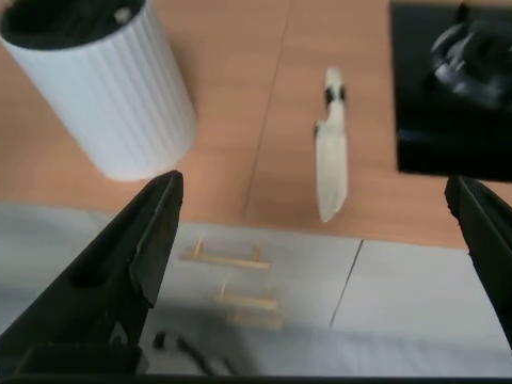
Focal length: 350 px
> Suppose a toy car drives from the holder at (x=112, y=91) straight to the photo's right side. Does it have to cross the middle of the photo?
yes
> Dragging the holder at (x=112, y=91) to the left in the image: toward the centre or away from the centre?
away from the centre
